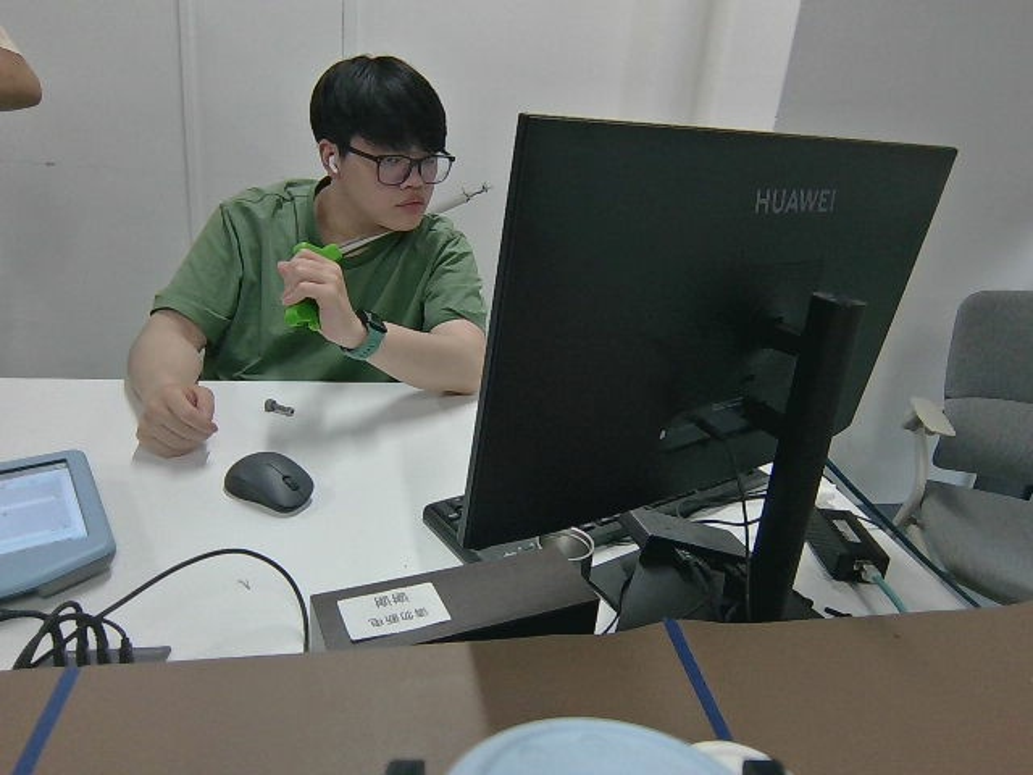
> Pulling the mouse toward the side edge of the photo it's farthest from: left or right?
right
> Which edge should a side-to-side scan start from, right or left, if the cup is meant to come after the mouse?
left
